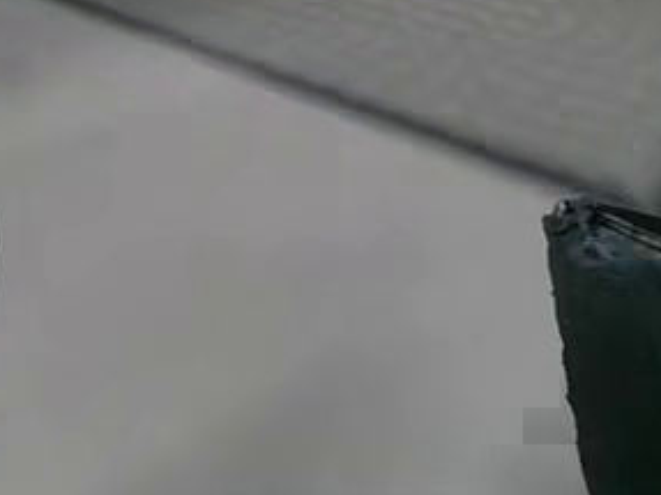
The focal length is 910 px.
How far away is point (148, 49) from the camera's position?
294 millimetres

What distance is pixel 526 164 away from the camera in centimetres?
23.2

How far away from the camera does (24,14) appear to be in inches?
12.44

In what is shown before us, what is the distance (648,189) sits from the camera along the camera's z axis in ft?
0.721

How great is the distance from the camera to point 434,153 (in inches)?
9.42

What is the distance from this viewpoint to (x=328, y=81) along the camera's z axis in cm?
27.3

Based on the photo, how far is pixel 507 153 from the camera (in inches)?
9.33
